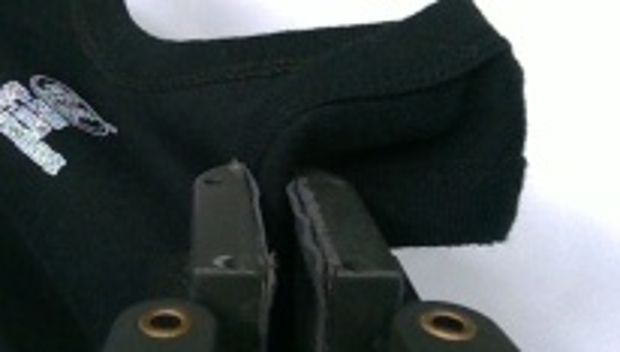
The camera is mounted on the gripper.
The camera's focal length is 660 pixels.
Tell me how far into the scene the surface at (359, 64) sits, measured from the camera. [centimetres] 10.0 cm
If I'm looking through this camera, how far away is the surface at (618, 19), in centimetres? 28.1 cm
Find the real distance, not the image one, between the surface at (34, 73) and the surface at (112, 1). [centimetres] 2.9 cm
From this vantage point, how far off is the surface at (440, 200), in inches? 4.0 in
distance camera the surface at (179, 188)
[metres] 0.113 m
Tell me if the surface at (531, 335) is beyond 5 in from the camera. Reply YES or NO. YES
